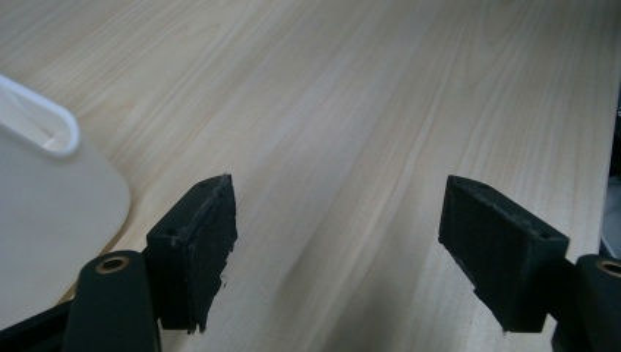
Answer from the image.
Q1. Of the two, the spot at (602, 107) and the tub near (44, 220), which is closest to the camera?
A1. The tub near (44, 220).

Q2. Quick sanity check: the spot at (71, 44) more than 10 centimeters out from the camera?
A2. Yep.

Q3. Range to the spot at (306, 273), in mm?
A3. 135 millimeters.

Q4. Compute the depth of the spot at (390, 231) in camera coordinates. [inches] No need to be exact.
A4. 6 inches.

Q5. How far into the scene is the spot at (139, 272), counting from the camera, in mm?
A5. 61 millimeters.

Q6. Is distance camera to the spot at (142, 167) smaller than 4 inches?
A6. Nope.

